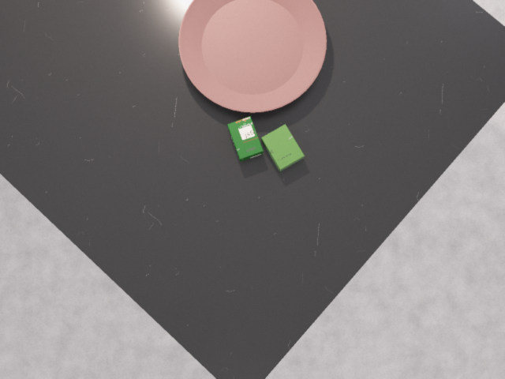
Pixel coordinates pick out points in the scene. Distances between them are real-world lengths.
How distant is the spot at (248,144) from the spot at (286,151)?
68 millimeters

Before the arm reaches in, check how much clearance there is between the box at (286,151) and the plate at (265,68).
31 millimeters

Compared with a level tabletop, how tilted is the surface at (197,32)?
29 deg

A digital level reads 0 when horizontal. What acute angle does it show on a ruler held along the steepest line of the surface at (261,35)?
0 deg

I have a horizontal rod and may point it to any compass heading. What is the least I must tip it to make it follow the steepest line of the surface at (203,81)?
30 deg

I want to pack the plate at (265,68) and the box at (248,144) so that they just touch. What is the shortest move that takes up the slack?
7 millimeters

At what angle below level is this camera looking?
83 deg

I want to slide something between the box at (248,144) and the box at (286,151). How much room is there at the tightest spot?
5 millimeters

